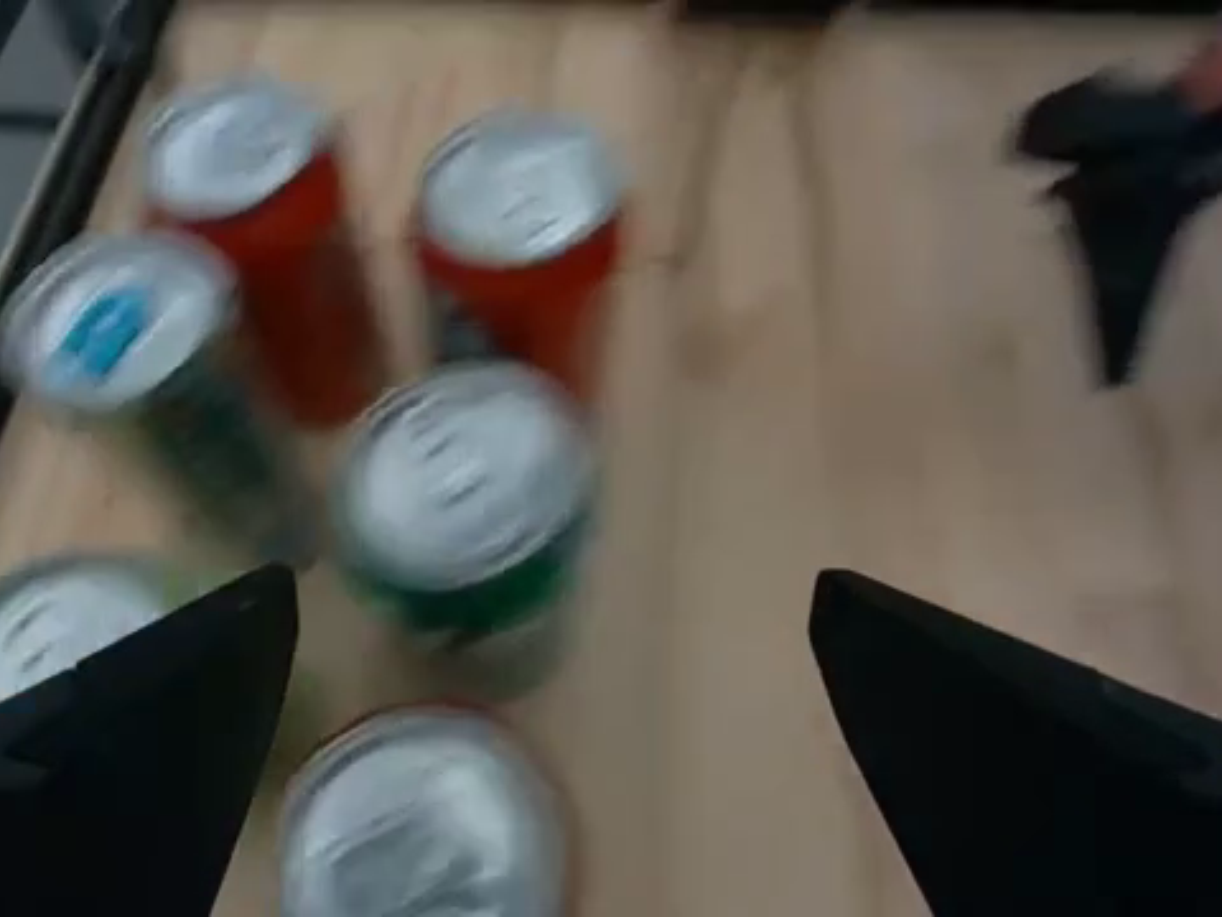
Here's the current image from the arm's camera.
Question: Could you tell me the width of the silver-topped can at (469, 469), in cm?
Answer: 5.6 centimetres

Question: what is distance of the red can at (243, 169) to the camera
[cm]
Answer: 22.5 centimetres

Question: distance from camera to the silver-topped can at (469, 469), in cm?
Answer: 17.9 centimetres

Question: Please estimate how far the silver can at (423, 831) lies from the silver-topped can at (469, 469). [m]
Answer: 0.073 metres

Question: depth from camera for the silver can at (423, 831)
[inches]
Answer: 5.9 inches

